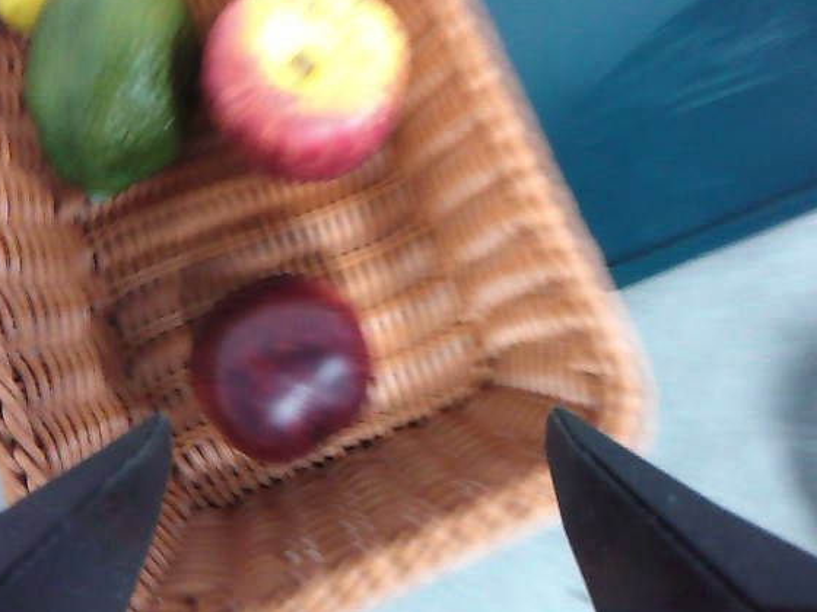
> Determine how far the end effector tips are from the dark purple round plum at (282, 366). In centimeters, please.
About 8.0 centimeters.
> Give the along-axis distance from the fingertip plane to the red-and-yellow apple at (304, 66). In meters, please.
About 0.115 meters.
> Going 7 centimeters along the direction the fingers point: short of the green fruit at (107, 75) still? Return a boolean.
True
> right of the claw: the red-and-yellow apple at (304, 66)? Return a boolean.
False
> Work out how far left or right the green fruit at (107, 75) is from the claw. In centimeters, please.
Left by 8.3 centimeters.
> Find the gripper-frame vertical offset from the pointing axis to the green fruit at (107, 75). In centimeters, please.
Up by 5.5 centimeters.
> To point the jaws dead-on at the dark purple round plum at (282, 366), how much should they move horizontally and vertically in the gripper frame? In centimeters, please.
Left by 2.5 centimeters, then down by 2.6 centimeters.
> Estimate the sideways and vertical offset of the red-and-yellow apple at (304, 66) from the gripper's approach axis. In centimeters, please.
Left by 1.9 centimeters, then up by 5.9 centimeters.
